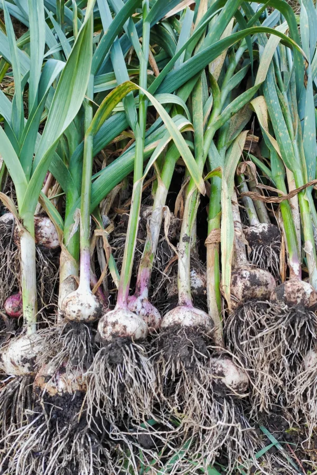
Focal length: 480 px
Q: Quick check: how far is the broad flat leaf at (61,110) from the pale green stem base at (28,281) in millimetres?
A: 187
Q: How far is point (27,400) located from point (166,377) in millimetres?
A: 150
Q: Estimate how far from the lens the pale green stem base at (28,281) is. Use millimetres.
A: 529
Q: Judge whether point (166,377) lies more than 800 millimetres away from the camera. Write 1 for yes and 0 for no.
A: 0
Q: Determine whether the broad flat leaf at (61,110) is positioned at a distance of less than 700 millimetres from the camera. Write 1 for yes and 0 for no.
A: 1
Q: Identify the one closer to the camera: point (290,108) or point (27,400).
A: point (27,400)
